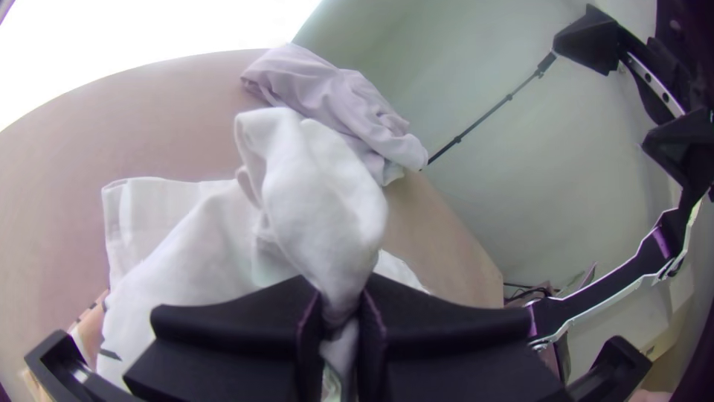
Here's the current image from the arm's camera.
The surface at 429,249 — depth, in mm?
In camera coordinates, the surface at 429,249 has a depth of 389 mm.
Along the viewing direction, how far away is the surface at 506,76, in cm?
From the viewpoint of this photo, the surface at 506,76 is 111.6 cm away.
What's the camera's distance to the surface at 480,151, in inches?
The surface at 480,151 lies at roughly 54.8 in from the camera.
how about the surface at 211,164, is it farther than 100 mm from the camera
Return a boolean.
true
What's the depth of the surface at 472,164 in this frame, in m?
The depth of the surface at 472,164 is 1.456 m.
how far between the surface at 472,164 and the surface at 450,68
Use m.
The distance of the surface at 472,164 from the surface at 450,68 is about 0.621 m.
